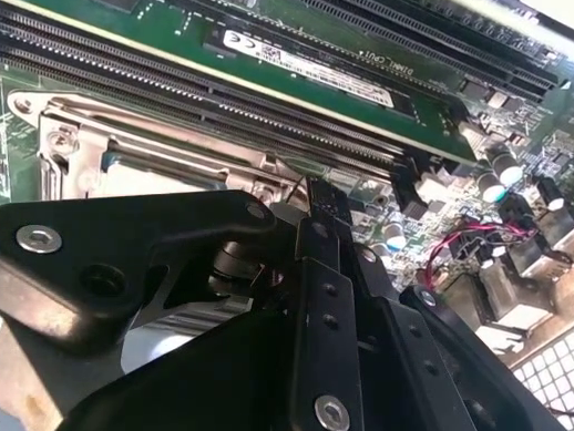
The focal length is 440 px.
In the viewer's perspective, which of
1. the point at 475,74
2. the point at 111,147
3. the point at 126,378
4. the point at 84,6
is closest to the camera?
the point at 126,378

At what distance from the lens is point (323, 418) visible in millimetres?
61

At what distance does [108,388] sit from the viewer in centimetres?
6.1

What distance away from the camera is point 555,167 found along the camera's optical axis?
15.8 centimetres

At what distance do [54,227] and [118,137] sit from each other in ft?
0.246

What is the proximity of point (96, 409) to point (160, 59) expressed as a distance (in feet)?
0.326

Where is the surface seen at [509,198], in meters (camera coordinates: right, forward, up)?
(0.086, 0.167, 0.006)

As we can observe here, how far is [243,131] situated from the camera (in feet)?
0.472

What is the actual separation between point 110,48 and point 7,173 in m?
0.070

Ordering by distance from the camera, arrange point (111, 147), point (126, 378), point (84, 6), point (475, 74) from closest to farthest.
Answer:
1. point (126, 378)
2. point (84, 6)
3. point (475, 74)
4. point (111, 147)

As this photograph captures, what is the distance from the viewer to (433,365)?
80mm

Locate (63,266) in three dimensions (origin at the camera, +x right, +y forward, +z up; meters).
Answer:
(-0.035, 0.069, -0.008)

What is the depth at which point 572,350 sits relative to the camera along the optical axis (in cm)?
16.6

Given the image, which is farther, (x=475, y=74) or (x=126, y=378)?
(x=475, y=74)

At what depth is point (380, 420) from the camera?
72mm

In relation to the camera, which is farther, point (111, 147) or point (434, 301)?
point (111, 147)

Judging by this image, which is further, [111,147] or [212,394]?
[111,147]

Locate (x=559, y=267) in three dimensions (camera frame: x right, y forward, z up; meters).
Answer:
(0.111, 0.173, -0.021)

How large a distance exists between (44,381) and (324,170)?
11.5cm

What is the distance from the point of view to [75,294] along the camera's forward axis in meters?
0.066

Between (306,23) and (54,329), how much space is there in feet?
0.327

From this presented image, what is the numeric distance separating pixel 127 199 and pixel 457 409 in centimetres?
7.3

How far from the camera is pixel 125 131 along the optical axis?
5.67 inches
